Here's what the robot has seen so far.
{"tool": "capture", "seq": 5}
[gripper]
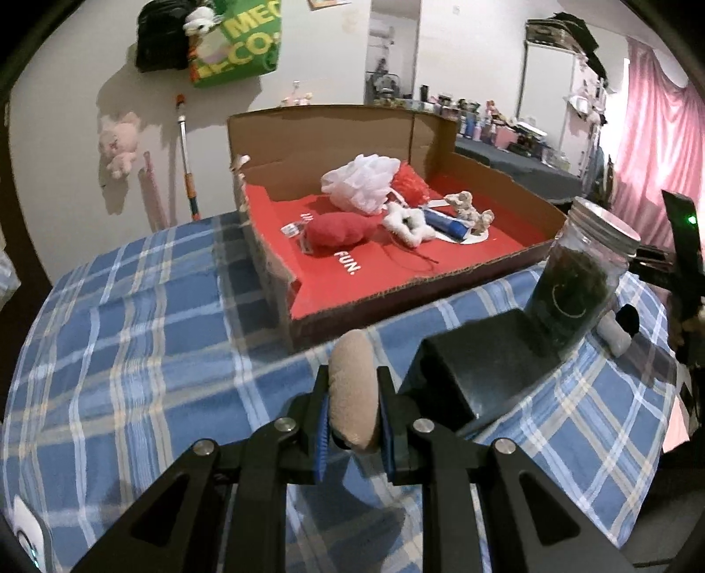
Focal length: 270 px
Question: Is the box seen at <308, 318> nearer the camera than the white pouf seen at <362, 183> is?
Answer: Yes

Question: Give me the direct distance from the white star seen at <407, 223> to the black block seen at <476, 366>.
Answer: 0.229 m

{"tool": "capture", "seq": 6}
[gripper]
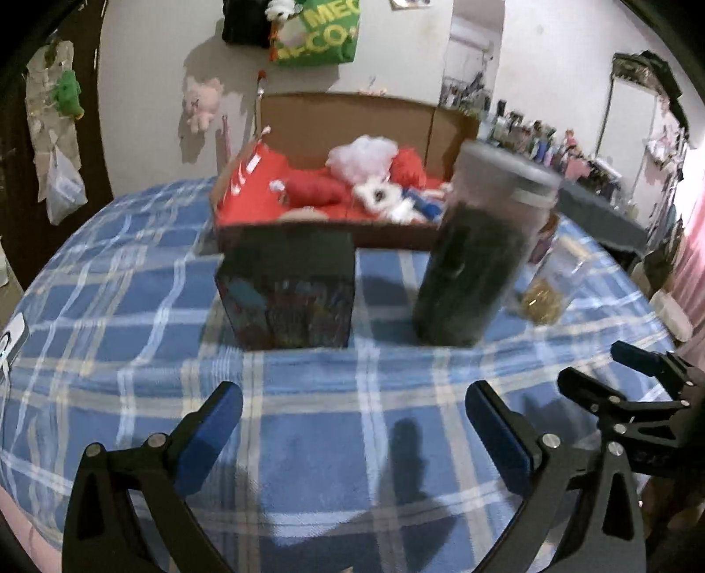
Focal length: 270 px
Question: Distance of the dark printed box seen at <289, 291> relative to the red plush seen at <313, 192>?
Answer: 0.206 m

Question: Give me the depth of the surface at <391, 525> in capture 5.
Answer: 0.098 m

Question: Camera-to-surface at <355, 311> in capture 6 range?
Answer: 0.196 m

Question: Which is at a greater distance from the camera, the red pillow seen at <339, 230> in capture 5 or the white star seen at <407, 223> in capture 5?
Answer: The white star

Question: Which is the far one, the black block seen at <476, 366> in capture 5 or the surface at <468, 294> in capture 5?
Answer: The surface at <468, 294> in capture 5

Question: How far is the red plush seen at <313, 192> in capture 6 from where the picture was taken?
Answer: 0.288 m

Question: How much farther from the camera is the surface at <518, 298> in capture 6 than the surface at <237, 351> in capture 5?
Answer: 0.054 m

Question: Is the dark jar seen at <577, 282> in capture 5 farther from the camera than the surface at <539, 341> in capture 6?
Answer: No

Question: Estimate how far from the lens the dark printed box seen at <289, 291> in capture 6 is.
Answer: 0.124 m

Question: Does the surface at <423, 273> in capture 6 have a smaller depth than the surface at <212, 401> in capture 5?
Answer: No

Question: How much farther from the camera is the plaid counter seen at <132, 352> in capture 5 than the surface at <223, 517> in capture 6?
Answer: 0.071 m

